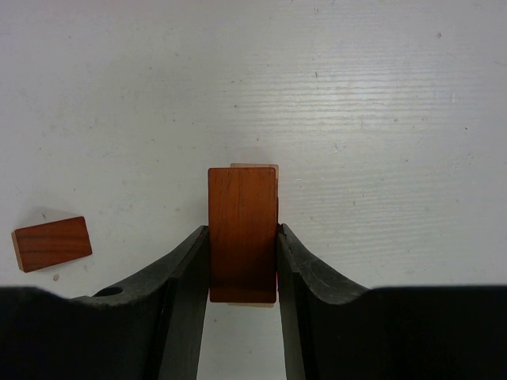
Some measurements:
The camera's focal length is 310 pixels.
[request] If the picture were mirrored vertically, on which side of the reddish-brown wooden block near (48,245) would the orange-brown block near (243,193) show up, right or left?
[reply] right
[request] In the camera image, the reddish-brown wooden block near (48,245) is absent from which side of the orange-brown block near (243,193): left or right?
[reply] right
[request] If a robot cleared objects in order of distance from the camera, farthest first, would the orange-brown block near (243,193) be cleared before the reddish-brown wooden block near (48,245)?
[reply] no
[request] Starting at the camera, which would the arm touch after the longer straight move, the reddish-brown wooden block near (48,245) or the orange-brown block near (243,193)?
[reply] the reddish-brown wooden block
